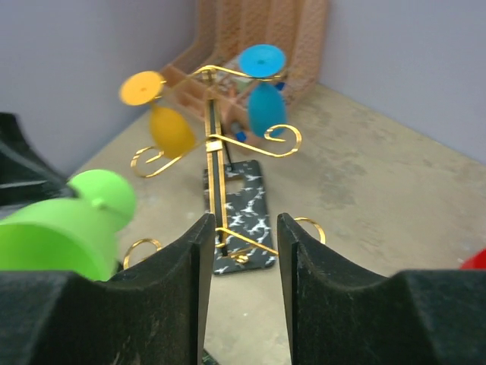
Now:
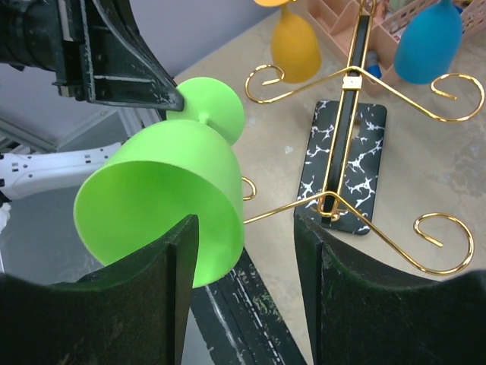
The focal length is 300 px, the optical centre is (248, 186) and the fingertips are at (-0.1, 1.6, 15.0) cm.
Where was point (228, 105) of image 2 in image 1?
[118, 188]
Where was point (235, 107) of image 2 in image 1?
[124, 188]
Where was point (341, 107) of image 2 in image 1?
[211, 166]
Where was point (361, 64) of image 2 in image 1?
[215, 132]
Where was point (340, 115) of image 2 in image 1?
[212, 171]
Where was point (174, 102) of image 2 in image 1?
[66, 195]
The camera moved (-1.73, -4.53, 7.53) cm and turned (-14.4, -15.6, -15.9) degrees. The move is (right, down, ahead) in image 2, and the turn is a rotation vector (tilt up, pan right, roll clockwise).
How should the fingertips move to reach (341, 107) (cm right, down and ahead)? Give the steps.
Match in image 1: (211, 166)
Lens distortion: small
With the camera's turn undone = (211, 166) rotated by (14.4, 15.6, 15.9) degrees = (311, 89)
Parallax in x = 311 − 341 = -30 px
Pixels from centre = 311 − 248 = 63 px
Depth = (focal length × move right − pixels from centre × move ahead) / parallax = (300 × (-1.73) − 63 × 7.53) / (-30) = (-519 − 474.39) / (-30) = -993.39 / (-30) = 33.1 cm
Right of the camera ≈ 10.4 cm
Down from the camera ≈ -8.8 cm
Offset = (right, down, depth) − fingertips = (10.4, -8.8, 33.1) − (-0.1, 1.6, 15.0) = (10.5, -10.4, 18.1) cm
If I closed now, would that point be between the fingertips? no
